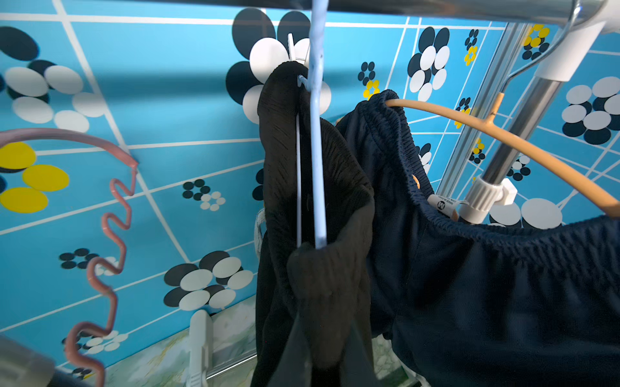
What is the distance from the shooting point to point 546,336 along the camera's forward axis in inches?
6.27

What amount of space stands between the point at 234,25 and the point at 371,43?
0.22 metres

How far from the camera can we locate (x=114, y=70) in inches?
9.02

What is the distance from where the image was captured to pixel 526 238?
0.16 metres

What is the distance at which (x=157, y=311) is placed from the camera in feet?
1.38

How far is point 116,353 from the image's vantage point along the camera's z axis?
1.376 ft

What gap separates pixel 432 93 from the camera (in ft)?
1.63

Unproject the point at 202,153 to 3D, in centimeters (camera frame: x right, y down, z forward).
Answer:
(-17.2, -3.9, 31.6)

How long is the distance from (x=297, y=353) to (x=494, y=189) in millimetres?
251

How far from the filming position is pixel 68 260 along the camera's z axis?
299 mm

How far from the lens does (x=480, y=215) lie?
23.8 cm

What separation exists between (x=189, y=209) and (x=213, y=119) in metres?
0.15

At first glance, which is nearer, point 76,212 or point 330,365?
point 330,365

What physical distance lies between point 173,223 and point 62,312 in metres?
0.20

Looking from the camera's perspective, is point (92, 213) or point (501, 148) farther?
point (92, 213)

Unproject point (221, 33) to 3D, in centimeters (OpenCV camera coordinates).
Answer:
(-11.9, -16.6, 25.8)

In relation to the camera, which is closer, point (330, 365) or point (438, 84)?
point (330, 365)
